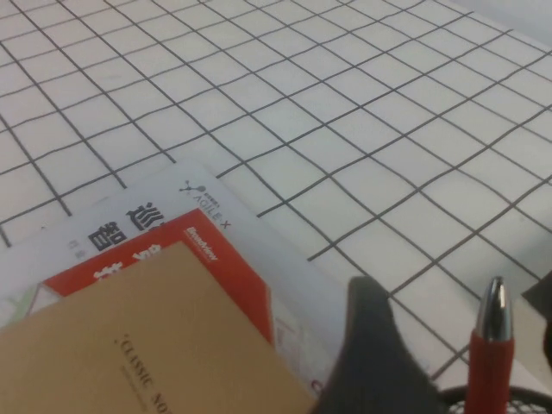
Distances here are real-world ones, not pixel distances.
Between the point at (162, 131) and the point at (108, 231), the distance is 110 millimetres.
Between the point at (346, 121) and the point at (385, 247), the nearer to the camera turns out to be the point at (385, 247).
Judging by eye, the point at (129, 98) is 432 millimetres from the camera.
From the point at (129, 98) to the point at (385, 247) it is 244 millimetres.
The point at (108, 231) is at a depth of 324 millimetres.
